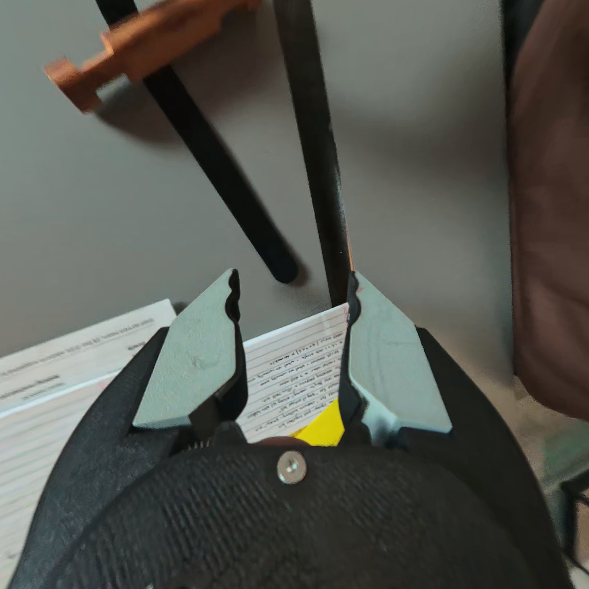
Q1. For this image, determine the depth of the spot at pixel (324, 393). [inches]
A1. 7.6

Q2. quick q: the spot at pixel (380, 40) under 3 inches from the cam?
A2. No

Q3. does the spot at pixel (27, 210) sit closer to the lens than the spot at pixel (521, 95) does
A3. Yes

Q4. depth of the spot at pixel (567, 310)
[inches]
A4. 7.4

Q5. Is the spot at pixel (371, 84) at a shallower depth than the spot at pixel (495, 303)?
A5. Yes

